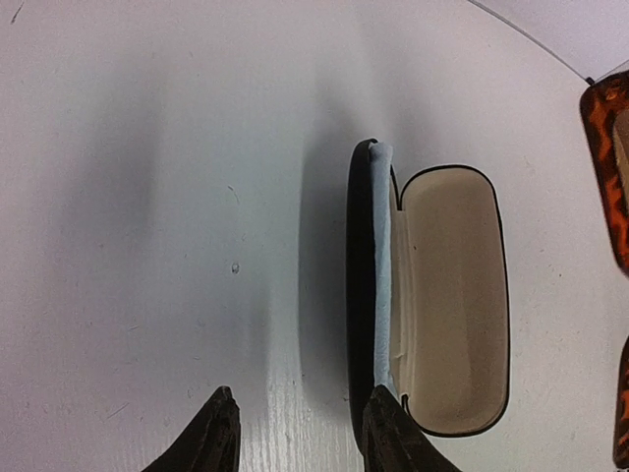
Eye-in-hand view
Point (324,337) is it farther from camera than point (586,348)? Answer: nope
